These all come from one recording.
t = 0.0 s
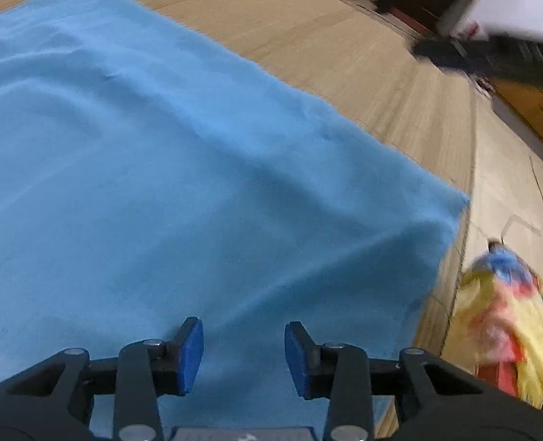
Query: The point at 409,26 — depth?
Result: Around 3028 mm
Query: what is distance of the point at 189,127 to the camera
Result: Around 228 mm
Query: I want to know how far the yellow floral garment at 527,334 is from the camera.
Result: Around 616 mm
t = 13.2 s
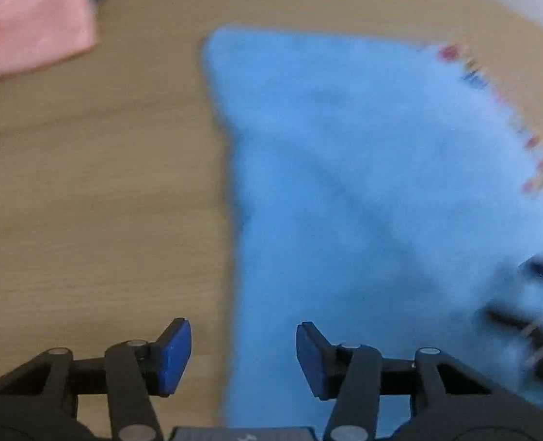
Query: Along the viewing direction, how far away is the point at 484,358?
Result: Around 211 mm
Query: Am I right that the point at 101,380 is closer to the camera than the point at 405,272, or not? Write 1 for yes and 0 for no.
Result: 1
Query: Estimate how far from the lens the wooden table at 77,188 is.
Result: Around 275 mm
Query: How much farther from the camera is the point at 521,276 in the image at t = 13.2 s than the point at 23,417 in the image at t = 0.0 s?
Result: 199 mm
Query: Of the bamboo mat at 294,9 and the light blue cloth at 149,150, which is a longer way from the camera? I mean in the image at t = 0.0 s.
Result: The bamboo mat
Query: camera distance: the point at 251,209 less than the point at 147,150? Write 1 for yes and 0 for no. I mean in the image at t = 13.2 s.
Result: 1
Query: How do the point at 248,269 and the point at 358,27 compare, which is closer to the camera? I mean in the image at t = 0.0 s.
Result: The point at 248,269
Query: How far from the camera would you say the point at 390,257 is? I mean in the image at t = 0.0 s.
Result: Around 223 mm
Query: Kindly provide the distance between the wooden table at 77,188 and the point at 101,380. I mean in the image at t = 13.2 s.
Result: Around 240 mm
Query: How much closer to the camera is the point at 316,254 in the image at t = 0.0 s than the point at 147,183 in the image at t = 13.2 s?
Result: 75 mm
